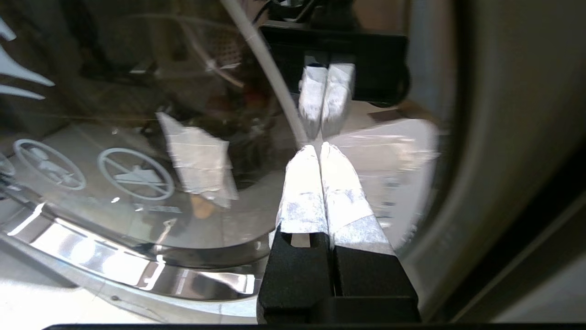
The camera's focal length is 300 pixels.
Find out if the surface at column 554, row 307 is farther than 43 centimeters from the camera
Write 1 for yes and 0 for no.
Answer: 0
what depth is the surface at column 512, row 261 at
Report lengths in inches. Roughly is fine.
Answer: 9 inches
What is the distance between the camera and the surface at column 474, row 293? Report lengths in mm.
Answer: 282 millimeters
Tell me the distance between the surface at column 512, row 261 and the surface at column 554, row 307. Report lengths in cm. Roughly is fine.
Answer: 4 centimeters
